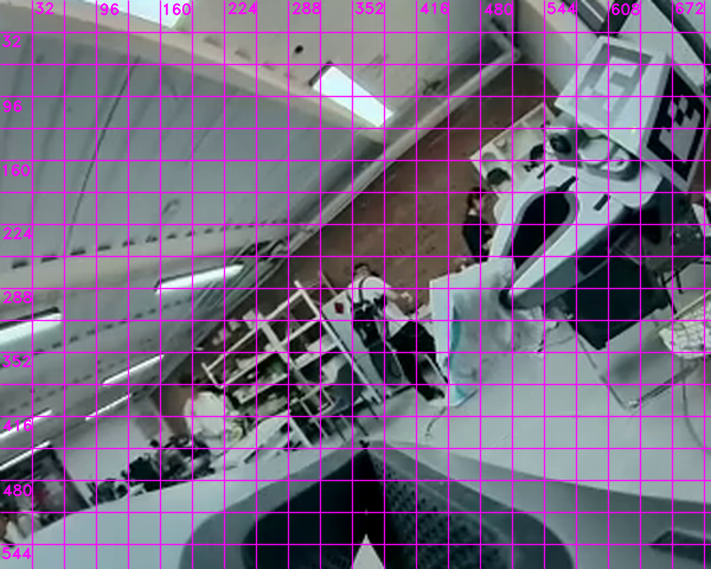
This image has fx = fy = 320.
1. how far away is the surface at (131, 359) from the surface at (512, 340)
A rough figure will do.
6.4 meters
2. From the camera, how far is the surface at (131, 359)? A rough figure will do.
5.0 meters
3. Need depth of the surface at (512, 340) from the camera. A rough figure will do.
0.2 meters
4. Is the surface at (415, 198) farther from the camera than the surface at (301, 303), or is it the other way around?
the surface at (301, 303)
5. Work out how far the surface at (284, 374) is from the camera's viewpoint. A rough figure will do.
4.9 meters
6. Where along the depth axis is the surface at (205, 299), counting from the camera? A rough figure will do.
5.0 meters
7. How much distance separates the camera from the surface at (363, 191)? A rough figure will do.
4.4 meters
